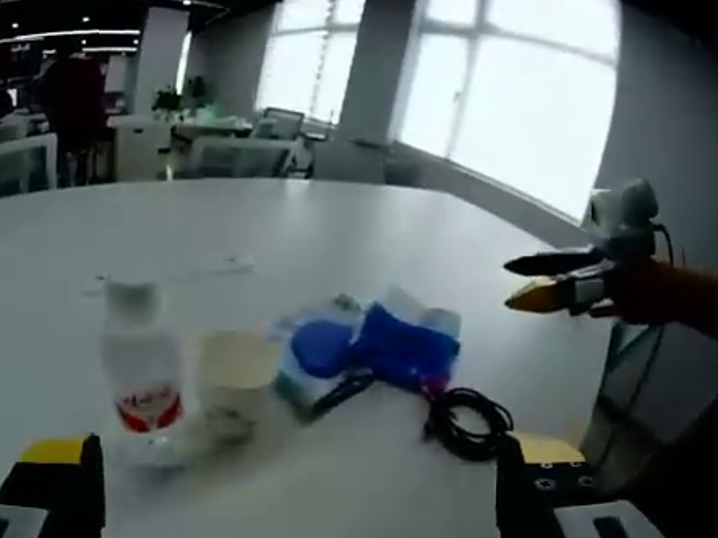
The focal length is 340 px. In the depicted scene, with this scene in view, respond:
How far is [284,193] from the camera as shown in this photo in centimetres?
90.5

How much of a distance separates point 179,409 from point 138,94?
5.48 m

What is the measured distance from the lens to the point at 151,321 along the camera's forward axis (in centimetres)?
17.8

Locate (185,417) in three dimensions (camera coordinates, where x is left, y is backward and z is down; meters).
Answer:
(0.162, -0.275, 0.143)

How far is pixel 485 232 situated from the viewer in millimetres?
1033

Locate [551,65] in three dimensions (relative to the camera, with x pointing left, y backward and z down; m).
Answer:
(-1.320, -1.716, -1.332)

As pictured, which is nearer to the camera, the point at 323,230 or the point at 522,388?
the point at 522,388

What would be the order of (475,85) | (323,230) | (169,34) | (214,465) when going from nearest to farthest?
(214,465) → (323,230) → (475,85) → (169,34)

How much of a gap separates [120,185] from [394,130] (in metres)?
2.40

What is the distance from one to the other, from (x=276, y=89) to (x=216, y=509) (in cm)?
443.6

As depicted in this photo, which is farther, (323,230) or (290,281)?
(323,230)

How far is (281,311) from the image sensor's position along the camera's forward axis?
45.5 centimetres

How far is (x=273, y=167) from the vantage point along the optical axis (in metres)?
1.21

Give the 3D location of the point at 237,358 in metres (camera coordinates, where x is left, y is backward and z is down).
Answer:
(0.102, -0.271, 0.076)

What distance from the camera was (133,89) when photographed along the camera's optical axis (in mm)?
3797

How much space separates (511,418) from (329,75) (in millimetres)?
3578

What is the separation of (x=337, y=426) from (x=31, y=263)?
56.4 cm

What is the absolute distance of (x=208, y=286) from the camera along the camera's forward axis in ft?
1.53

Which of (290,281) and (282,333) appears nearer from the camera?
(282,333)

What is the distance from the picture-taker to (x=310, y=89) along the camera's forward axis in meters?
3.38

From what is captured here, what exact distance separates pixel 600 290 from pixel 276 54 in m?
4.61

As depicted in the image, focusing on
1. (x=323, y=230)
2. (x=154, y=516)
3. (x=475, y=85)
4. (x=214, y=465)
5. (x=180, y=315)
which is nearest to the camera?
(x=154, y=516)

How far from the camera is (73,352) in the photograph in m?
0.28
